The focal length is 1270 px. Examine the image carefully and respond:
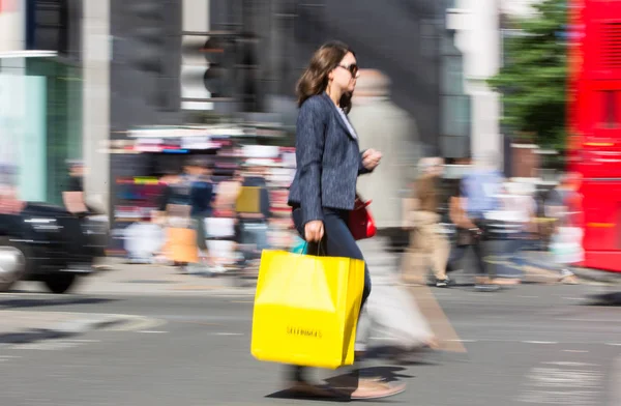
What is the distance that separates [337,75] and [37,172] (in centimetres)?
1340

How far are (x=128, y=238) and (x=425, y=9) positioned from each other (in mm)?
18539

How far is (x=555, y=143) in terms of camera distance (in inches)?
1292

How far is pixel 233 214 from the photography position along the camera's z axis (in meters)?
17.3

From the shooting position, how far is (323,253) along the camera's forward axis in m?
5.93

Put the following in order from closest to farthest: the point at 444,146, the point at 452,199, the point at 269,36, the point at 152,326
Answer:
the point at 152,326 < the point at 452,199 < the point at 269,36 < the point at 444,146

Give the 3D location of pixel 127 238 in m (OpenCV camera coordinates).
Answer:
(-3.08, 0.60, 21.39)

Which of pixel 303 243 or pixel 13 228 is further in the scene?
pixel 13 228

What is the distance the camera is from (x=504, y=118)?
33531 mm

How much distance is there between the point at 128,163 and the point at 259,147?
5.74m

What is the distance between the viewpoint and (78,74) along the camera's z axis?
21.3 metres

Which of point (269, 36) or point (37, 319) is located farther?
point (269, 36)

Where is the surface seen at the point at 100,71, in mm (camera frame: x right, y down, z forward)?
(-5030, -3142, 30422)

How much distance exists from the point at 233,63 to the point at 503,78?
7045 millimetres

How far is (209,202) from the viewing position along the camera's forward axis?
17.2 m

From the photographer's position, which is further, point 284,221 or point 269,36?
point 269,36

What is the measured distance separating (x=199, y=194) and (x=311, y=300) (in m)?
11.6

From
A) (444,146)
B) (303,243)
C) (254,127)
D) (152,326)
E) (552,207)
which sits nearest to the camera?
(303,243)

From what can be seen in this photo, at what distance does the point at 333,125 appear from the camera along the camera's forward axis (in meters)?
5.86

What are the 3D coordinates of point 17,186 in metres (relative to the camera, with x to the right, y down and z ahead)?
(-3.25, -0.18, 14.05)

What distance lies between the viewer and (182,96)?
103 feet

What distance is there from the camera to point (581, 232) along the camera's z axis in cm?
1317

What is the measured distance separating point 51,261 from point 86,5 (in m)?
17.7
